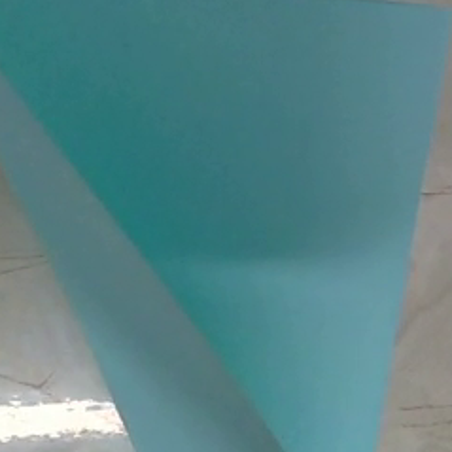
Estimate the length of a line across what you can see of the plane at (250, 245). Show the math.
Real size ≈ 7.3 cm
Endpoints: (82, 323), (427, 163)
Size in the image = √((427 − 82)² + (323 − 163)²) = 380 px
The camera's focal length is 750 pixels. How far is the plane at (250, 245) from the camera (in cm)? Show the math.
Distance = focal length × real size ÷ size in the image = 750 × 7.3 ÷ 380 = 14.4 cm
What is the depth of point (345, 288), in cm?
14.9
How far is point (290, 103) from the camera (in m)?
0.14
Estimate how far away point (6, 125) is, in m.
0.12
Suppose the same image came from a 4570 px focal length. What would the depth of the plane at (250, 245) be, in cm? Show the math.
Distance = focal length × real size ÷ size in the image = 4570 × 7.3 ÷ 380 = 87.8 cm
